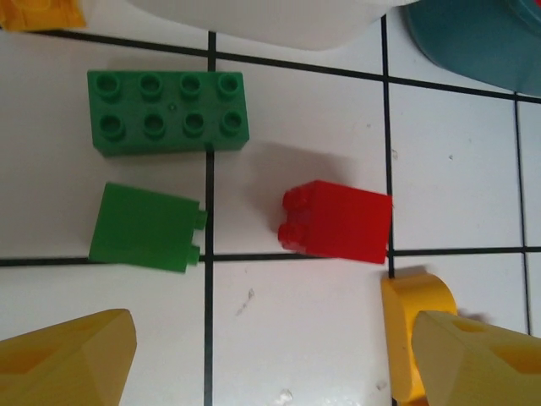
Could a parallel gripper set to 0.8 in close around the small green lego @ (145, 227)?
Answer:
No.
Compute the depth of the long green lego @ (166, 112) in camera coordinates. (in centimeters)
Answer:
13.8 cm or so.
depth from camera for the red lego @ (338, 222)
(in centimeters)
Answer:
Estimated at 14.3 cm.
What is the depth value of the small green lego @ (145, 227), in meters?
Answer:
0.137 m.
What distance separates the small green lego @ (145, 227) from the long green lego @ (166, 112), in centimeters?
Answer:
Looks like 4.8 cm.
